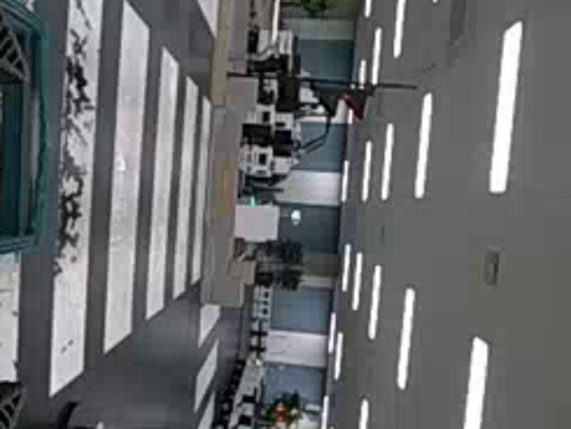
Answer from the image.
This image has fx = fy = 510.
Query: distance camera point 453,173
I need it in meters. Answer in JSON.
Result: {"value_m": 5.38}
Query: Let me know the depth of point 469,138. I need it in meters. Answer in JSON.
Result: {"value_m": 5.01}
Query: farther from camera: point 108,110 or point 311,336? Answer in JSON.
Result: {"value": "point 311,336"}
Query: Of the two, point 411,332 and point 26,402, which is closest to the camera? Answer in JSON.
Result: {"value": "point 26,402"}
Query: Checking: how far is point 397,290 from my camera right now (meters)? Answer in JSON.
Result: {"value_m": 7.38}
Query: Measure point 311,336 to point 108,110, straight line. I need it in meters. Answer in JSON.
Result: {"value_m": 13.49}
Query: How far apart, point to point, are point 469,138 and point 453,173 (meters)? Answer in JSON.
Result: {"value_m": 0.47}
